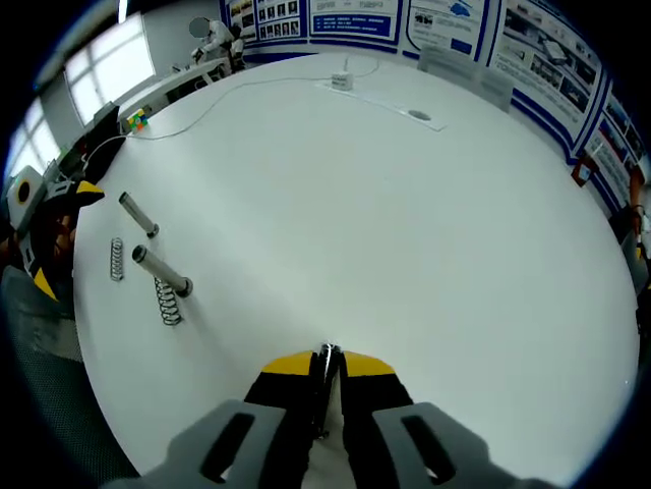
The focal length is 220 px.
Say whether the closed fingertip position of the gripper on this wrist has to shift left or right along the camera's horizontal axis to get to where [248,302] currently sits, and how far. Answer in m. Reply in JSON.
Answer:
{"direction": "left", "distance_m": 0.059}

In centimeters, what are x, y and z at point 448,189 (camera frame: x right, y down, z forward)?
(12.4, -6.4, 19.4)

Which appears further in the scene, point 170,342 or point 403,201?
point 403,201

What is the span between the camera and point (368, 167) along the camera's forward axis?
0.674 ft

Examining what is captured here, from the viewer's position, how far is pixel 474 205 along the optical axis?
18.5cm

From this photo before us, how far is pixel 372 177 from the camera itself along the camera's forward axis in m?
0.197

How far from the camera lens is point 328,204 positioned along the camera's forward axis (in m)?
0.179

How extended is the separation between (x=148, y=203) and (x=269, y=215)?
0.578ft

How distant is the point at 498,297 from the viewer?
135 millimetres

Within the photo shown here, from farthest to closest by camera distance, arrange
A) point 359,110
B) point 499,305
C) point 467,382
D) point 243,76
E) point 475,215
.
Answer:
point 243,76, point 359,110, point 475,215, point 499,305, point 467,382

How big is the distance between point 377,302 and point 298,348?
2.35 inches

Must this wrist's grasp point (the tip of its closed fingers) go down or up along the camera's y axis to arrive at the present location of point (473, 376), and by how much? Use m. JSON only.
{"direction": "down", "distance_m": 0.026}

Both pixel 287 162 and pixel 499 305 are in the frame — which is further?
pixel 287 162

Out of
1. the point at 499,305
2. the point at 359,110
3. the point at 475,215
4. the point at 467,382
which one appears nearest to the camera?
the point at 467,382

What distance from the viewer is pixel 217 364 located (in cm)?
11.3

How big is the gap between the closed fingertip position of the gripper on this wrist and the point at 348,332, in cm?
1.4

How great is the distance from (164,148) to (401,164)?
37.6 centimetres

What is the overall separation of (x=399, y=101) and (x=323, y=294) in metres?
0.390

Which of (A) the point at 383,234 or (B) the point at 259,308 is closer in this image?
(B) the point at 259,308

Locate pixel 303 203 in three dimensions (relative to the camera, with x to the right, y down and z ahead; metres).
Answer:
(-0.022, -0.041, 0.180)

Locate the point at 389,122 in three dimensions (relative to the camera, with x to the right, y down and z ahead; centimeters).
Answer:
(8.7, -18.7, 26.5)

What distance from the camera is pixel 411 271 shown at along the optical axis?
0.487 feet

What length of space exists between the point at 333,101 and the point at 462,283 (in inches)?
13.33

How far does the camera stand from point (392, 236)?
0.536ft

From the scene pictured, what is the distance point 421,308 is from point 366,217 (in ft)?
0.274

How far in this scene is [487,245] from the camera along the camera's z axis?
0.528ft

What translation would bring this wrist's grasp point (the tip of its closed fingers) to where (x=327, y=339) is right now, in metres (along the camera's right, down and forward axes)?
(-0.005, -0.007, 0.000)
